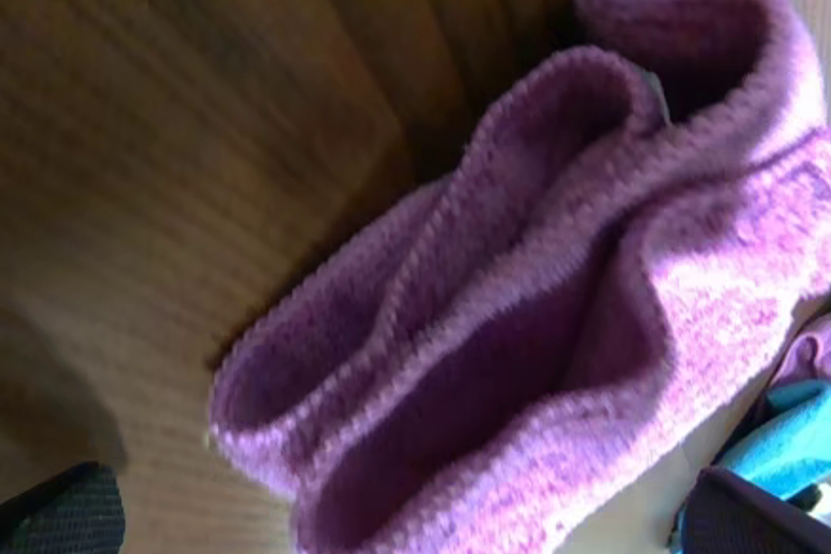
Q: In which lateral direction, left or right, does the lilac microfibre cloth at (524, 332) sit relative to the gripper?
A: right
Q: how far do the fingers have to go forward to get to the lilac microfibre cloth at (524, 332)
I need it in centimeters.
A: roughly 1.2 centimeters
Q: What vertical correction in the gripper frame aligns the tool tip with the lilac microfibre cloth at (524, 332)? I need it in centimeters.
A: up 2.2 centimeters
